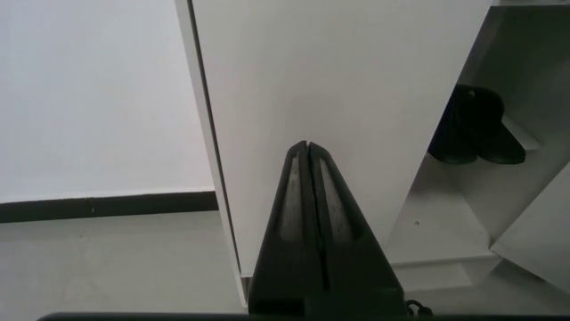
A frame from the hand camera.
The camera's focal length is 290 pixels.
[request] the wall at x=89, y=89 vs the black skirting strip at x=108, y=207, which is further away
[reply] the black skirting strip
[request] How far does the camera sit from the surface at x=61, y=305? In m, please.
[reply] 0.668 m
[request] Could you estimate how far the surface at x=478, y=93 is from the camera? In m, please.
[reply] 0.546 m
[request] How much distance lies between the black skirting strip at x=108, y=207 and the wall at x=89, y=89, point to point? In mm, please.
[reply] 359 mm
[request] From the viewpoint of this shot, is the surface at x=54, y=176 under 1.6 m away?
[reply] yes
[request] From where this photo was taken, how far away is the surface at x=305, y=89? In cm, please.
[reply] 30.3 cm
